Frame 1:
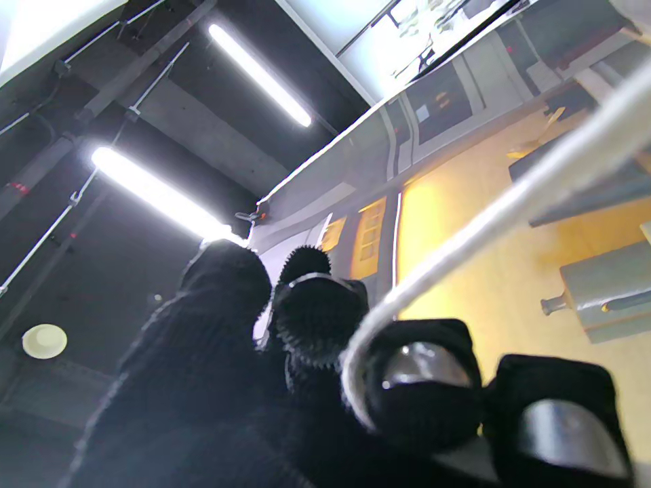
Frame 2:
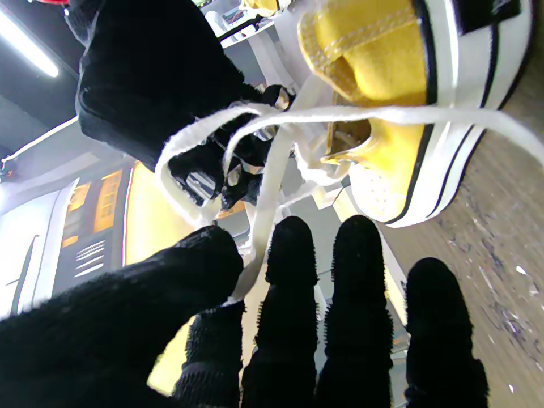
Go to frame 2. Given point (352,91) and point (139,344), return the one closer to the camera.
point (139,344)
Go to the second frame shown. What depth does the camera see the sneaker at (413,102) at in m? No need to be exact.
0.1
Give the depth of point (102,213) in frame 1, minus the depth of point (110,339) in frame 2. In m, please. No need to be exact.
2.6
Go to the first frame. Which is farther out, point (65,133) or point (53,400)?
point (65,133)
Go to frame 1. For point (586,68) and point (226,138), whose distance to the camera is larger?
point (226,138)
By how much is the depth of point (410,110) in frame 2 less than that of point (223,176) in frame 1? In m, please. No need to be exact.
3.4
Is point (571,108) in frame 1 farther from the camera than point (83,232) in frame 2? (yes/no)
no
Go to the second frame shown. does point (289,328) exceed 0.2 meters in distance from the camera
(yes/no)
no
